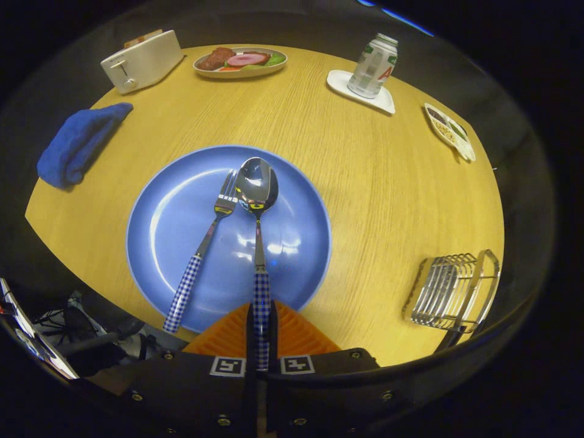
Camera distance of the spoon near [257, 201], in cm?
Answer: Estimated at 18.0 cm.
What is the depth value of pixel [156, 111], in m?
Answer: It's roughly 0.244 m from the lens.
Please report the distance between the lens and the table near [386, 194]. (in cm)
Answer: About 24.3 cm from the camera.
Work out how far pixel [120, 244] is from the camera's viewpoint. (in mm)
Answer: Maybe 177 mm.
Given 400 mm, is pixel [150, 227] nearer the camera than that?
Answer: Yes
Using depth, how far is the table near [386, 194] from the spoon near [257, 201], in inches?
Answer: I get 6.7 in.
